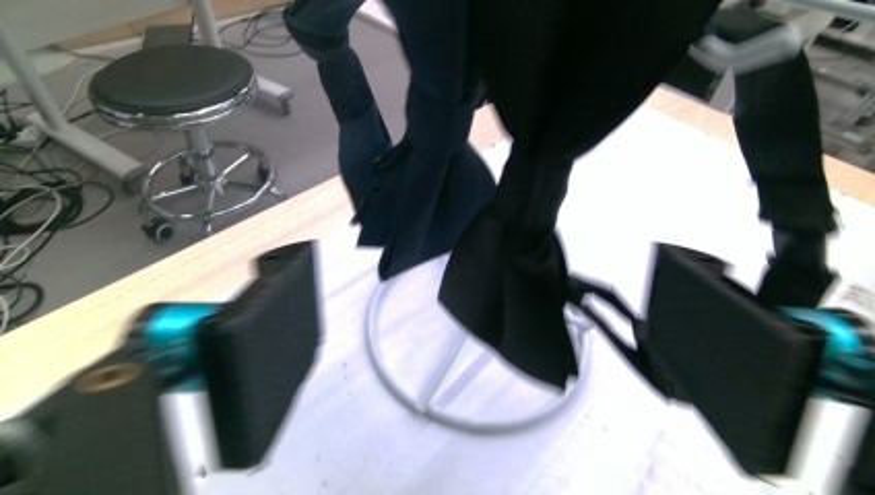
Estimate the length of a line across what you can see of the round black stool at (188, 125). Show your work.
Real span ≈ 39.1 cm
Edge pixels: (156, 48), (225, 213)
Span in the image = sqrt((225 - 156)^2 + (213 - 48)^2) = 179 px
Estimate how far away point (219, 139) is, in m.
1.477
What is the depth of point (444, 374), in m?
0.255
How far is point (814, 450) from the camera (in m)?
0.060
